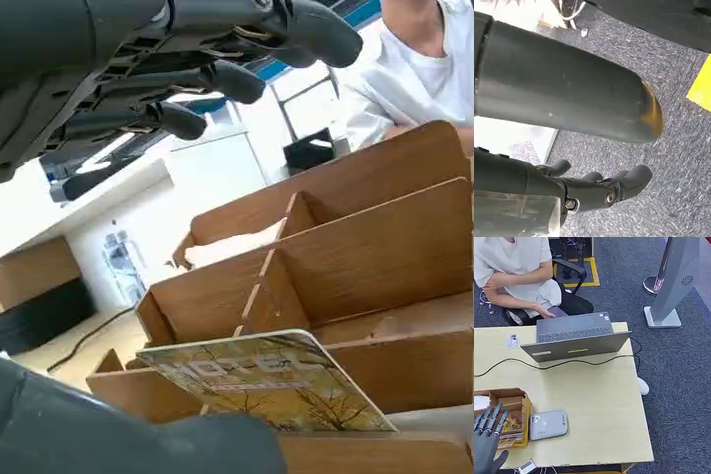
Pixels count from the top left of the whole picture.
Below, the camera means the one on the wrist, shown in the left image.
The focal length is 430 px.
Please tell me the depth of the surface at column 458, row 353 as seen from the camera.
About 13.1 cm from the camera.

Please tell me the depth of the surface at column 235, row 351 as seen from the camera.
About 10.3 cm from the camera.

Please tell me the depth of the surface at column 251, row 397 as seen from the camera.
About 12.3 cm from the camera.

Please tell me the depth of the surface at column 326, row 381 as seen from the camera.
About 10.3 cm from the camera.

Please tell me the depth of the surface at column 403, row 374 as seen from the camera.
About 14.2 cm from the camera.

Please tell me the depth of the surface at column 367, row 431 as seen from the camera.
About 12.0 cm from the camera.

